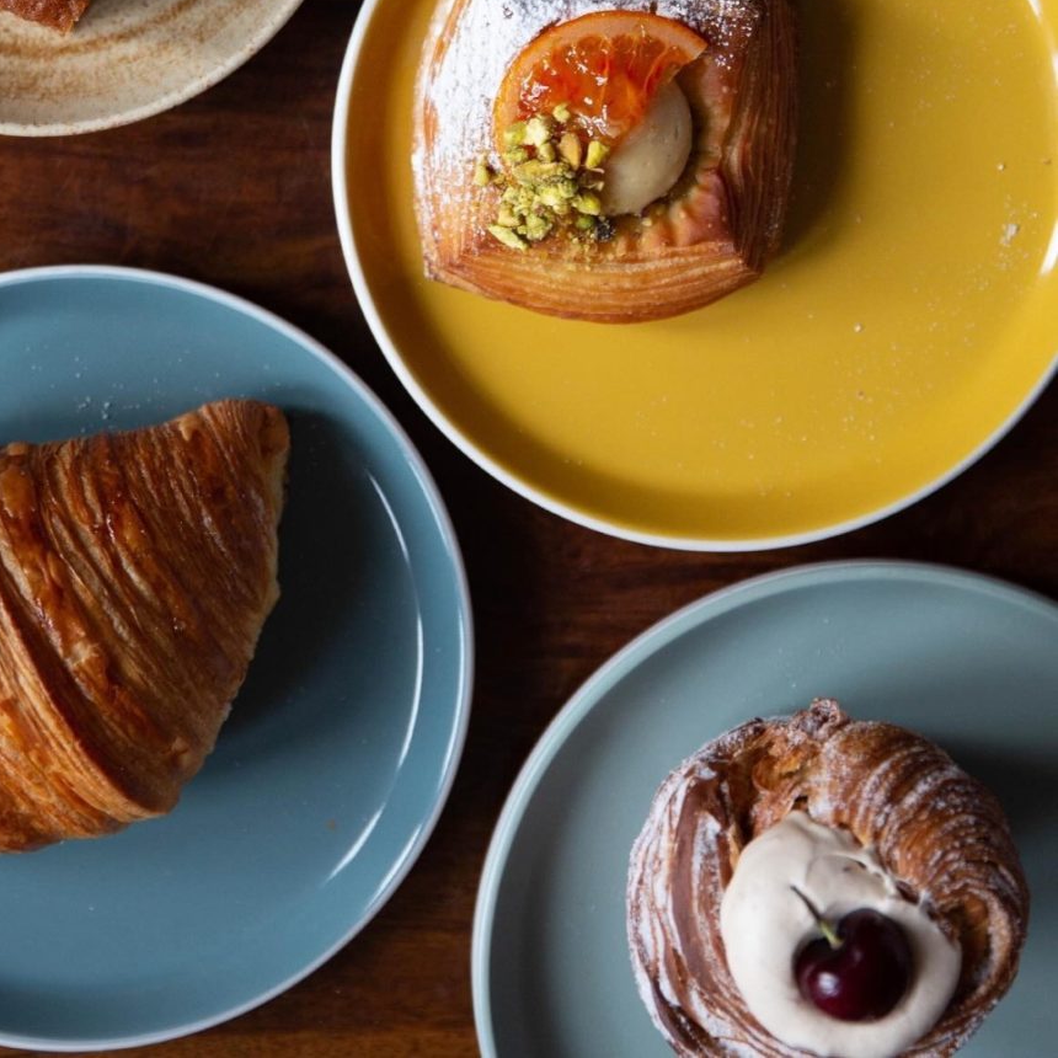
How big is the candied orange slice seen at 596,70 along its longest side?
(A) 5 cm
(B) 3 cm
A
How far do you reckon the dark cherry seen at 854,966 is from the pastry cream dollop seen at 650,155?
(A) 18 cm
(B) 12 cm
A
